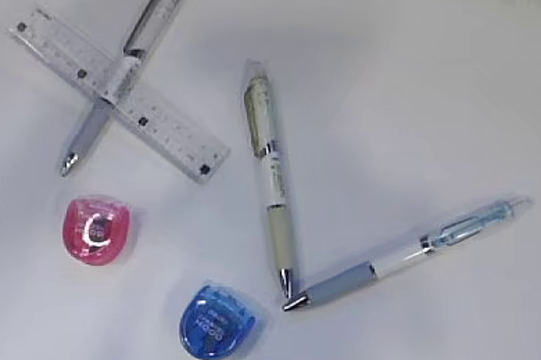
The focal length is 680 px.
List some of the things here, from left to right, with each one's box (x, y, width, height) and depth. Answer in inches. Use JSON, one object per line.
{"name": "clear plastic ruler", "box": [10, 7, 219, 174], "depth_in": 16.7}
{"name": "pink plastic sharpener", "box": [62, 197, 68, 69], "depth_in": 16.0}
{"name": "blue plastic sharpener", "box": [179, 285, 78, 75], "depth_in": 15.1}
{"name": "pen", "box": [244, 62, 51, 236], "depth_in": 16.3}
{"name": "pen", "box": [283, 197, 248, 115], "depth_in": 15.1}

